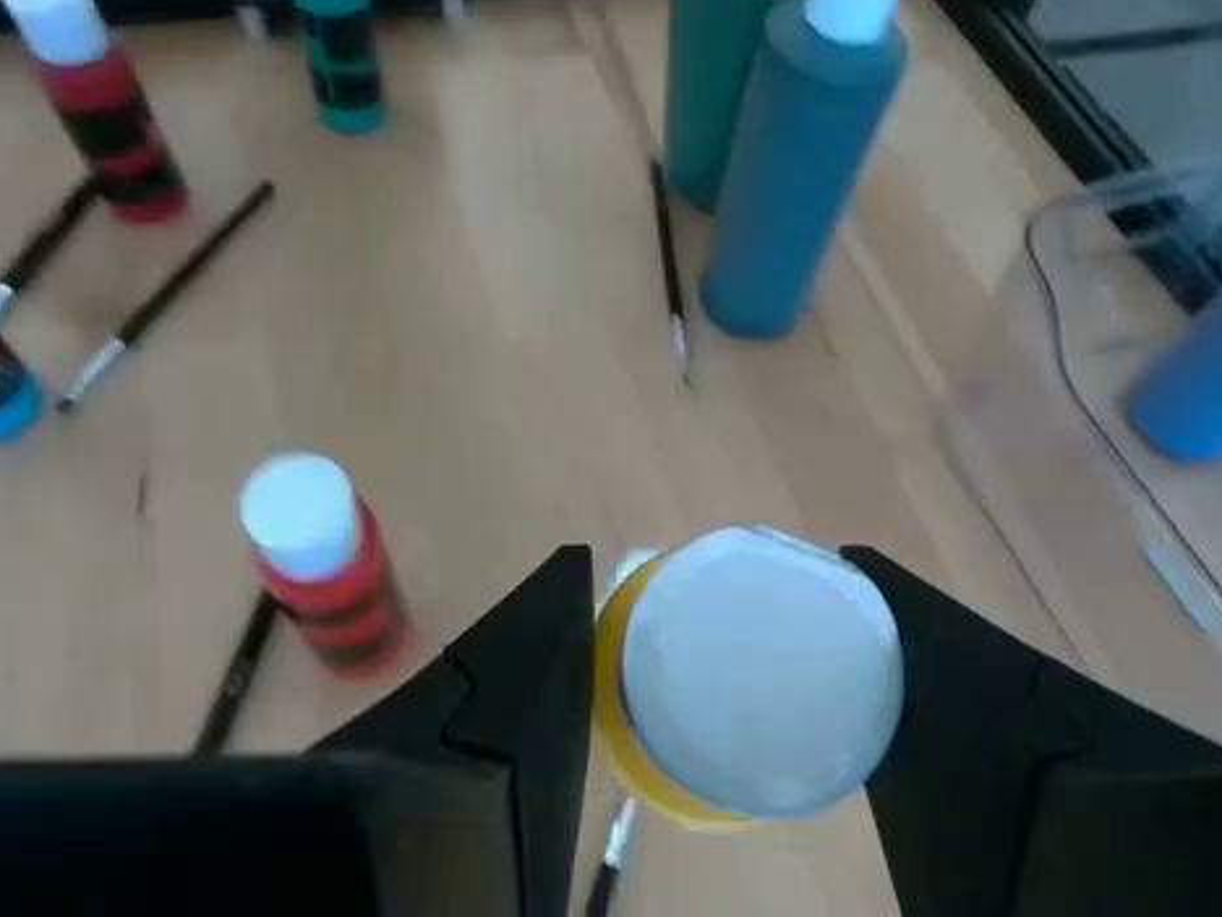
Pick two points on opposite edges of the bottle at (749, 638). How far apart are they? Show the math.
Real span ~ 2.7 cm
Edges: (749, 529), (749, 824)
Span in pixels = 824 - 529 = 295 px
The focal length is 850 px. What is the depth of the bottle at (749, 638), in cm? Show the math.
Depth = focal length * real span / span in pixels = 850 * 2.7 / 295 = 7.8 cm
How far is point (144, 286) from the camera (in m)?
0.359
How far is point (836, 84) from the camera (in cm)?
26.9
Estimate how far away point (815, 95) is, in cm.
27.4
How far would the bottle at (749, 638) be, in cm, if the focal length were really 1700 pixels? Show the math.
Depth = focal length * real span / span in pixels = 1700 * 2.7 / 295 = 15.6 cm
